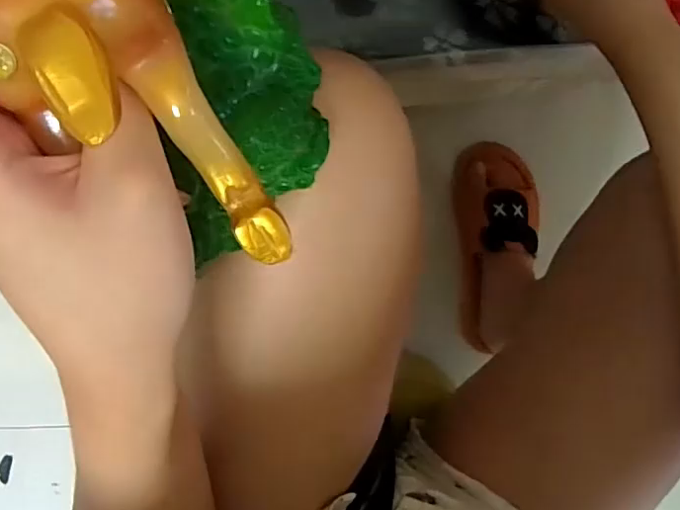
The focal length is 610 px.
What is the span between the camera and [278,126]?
247 millimetres

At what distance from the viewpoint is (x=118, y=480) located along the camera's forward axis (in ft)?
0.71

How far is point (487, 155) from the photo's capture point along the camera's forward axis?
754 millimetres

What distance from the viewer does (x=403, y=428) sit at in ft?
1.72

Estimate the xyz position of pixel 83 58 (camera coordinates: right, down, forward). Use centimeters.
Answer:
(-5.4, -4.5, 12.2)

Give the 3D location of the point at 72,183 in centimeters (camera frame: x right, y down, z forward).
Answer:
(-7.4, -2.1, 15.8)

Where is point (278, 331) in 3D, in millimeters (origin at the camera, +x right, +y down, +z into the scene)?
(-30, 38, 298)

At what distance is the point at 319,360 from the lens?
1.024 ft

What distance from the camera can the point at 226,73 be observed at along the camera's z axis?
0.20 metres

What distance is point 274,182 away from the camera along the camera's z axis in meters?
0.26

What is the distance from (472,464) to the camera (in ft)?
1.46

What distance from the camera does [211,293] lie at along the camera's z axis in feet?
0.96
